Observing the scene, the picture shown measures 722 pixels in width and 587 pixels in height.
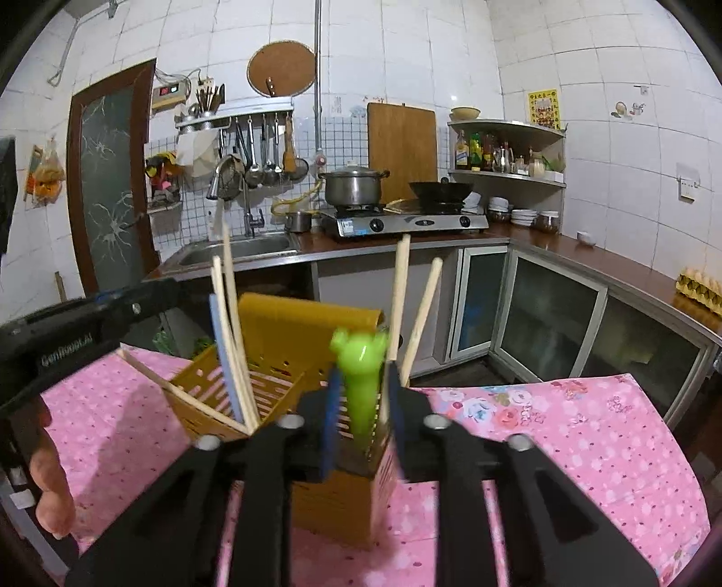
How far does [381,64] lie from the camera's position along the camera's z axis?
3.846 feet

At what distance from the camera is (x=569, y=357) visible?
0.902 metres

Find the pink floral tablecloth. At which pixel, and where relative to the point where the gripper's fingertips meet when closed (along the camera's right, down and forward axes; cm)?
(564, 452), offset (21.0, 12.5, 6.8)

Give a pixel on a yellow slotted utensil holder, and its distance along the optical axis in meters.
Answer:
(289, 325), 0.176 meters

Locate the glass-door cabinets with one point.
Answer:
(555, 312)

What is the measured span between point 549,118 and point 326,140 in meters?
1.389

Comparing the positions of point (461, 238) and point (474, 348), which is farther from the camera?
point (474, 348)

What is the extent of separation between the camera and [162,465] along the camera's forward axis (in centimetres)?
19.1

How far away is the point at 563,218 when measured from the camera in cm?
130.3

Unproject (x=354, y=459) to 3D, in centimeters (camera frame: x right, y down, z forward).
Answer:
(-0.3, 7.1, 10.6)

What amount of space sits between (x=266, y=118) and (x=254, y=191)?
1.228 feet

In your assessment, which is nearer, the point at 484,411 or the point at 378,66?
the point at 484,411

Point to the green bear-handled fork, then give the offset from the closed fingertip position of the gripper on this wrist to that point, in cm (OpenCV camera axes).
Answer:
[359,375], offset (-0.2, -0.4, -1.9)

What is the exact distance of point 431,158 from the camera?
1456 millimetres

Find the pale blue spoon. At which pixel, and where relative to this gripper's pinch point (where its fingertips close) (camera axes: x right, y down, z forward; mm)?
[221,352], offset (-108, 7, 61)

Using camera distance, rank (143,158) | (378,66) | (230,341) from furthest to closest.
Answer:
(378,66) > (143,158) > (230,341)

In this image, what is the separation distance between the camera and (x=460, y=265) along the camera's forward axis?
1107 mm

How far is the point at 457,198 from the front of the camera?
118.8cm

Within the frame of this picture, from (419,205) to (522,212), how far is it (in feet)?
2.368

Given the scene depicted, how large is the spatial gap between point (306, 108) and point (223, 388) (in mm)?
1424

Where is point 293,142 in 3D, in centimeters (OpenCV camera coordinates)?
(-33.4, -75.3, 118.8)

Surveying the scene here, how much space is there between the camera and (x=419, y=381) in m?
1.352
